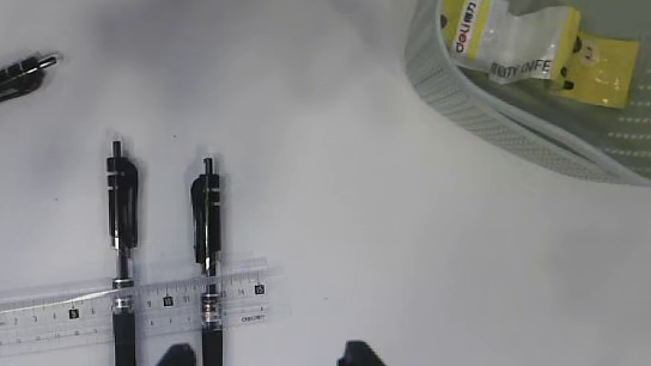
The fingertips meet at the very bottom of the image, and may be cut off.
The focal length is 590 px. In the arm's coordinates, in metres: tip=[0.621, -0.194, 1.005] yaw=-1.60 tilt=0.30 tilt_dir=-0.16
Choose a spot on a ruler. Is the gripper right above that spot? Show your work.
Ruler: pixel (65, 318)
Where the gripper would land: (242, 232)
Error right in the image: about -0.097 m
Error up in the image: about -0.045 m
Image right, in the arm's axes = (cos(yaw), sin(yaw)) = (cos(-1.60), sin(-1.60)) = (-0.029, -1.000)
Image up, in the arm's axes = (-sin(yaw), cos(yaw)) = (1.000, -0.029)
Move = error right * image right + error up * image up = -0.097 * (-0.029, -1.000) + (-0.045) * (1.000, -0.029) = (-0.042, 0.098) m
Goal = tip + move = (0.621, -0.194) + (-0.042, 0.098) = (0.579, -0.096) m
Distance to move = sqrt((-0.042)^2 + 0.098^2) = 0.107 m
Lined up (within 0.02 m)? 0.107 >= 0.02, so no
